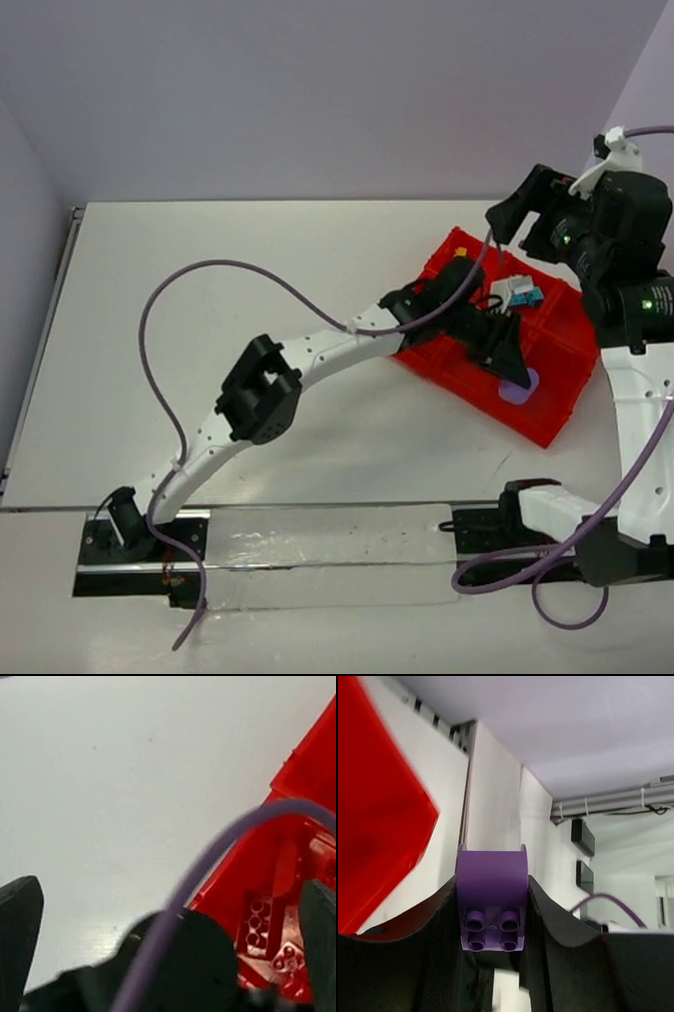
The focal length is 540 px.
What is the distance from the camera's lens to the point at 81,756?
2.284ft

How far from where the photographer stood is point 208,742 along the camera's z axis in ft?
2.02

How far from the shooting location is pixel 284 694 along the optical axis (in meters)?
0.59

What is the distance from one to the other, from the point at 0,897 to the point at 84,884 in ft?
1.70

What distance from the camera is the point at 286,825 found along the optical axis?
19.98 inches

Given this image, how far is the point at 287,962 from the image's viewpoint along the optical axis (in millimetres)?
499

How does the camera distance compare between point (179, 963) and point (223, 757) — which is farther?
point (223, 757)

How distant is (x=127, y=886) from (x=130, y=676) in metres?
0.28

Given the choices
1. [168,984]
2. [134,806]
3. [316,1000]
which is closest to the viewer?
[316,1000]

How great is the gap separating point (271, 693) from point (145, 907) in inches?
10.97

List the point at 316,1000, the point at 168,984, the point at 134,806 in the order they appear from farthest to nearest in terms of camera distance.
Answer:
1. the point at 134,806
2. the point at 168,984
3. the point at 316,1000

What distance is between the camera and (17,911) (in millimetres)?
132

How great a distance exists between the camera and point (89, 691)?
0.72m

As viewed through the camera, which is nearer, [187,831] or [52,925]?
[187,831]

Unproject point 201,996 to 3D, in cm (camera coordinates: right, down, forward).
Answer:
(1.4, 6.4, 22.8)

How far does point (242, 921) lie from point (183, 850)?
112mm

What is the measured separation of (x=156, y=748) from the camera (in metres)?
0.65

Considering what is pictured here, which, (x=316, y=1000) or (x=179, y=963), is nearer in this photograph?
(x=316, y=1000)

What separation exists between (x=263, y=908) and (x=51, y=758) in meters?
0.36

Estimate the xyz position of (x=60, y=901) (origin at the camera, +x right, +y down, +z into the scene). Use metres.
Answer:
(-0.127, 0.069, 0.647)

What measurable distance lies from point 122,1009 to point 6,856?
1.728 feet

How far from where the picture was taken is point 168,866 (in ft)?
1.95

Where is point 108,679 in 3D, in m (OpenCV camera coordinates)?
(-0.079, -0.221, 0.714)
